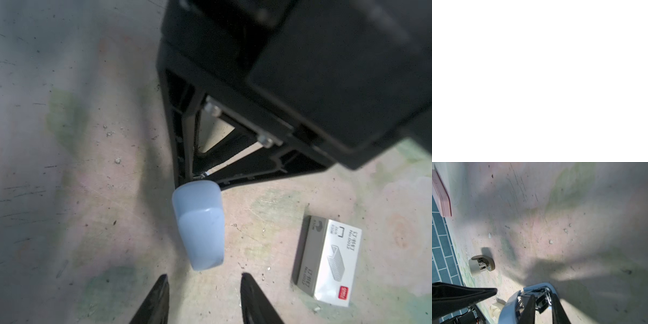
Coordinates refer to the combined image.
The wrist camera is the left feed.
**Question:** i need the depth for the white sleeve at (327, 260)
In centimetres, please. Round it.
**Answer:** 13 cm

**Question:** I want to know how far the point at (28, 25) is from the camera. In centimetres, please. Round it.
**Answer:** 13 cm

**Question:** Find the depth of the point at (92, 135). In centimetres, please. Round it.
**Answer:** 13 cm

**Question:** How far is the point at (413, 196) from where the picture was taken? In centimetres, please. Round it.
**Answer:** 18 cm

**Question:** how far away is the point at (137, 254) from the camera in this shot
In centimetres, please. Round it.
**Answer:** 12 cm

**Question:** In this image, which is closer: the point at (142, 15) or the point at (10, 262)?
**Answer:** the point at (10, 262)

